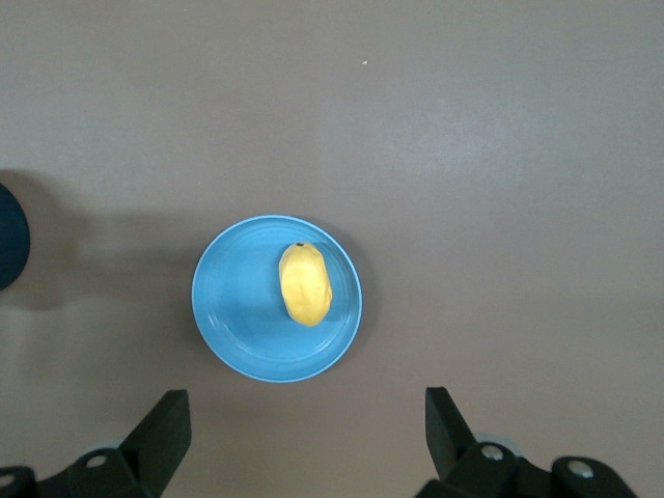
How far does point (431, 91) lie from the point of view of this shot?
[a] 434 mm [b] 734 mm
[a] 434 mm
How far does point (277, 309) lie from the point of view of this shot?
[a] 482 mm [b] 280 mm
[a] 482 mm
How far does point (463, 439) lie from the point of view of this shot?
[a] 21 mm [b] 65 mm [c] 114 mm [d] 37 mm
[c] 114 mm
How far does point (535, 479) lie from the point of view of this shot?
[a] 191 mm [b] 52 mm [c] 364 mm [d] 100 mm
[d] 100 mm
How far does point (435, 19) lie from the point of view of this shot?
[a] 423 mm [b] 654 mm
[a] 423 mm
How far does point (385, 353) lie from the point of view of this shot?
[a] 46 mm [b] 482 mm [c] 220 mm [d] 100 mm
[b] 482 mm
